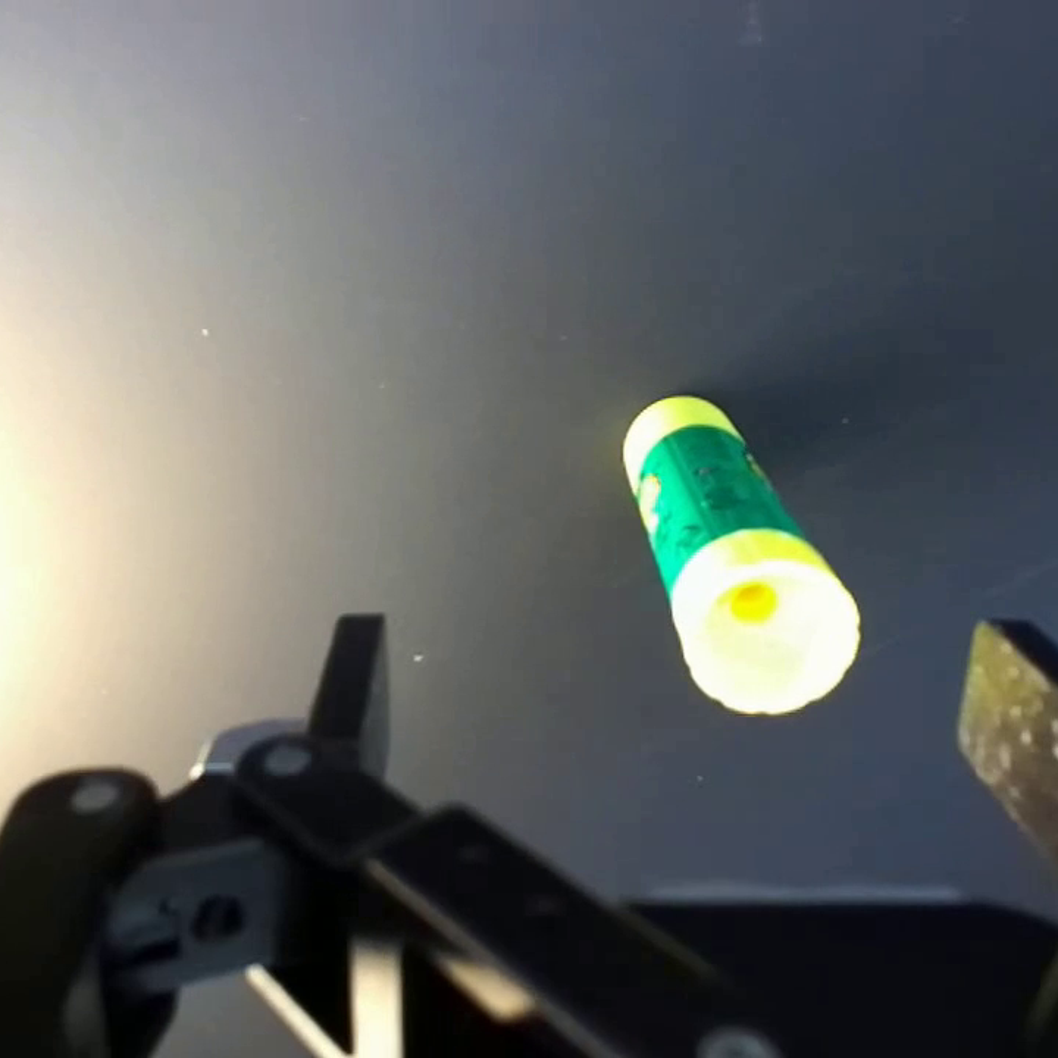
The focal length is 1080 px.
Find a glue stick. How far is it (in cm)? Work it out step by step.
Location: (766, 619)
Opposite edges: (669, 598), (788, 515)
Span in the image = √((788 - 669)² + (598 - 515)²) = 145 px
True span ≈ 2.9 cm
Depth = focal length × true span / span in the image = 1080 × 2.9 / 145 = 21.6 cm
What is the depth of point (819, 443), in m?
0.299
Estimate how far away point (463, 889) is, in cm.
8.8
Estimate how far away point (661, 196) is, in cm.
27.6
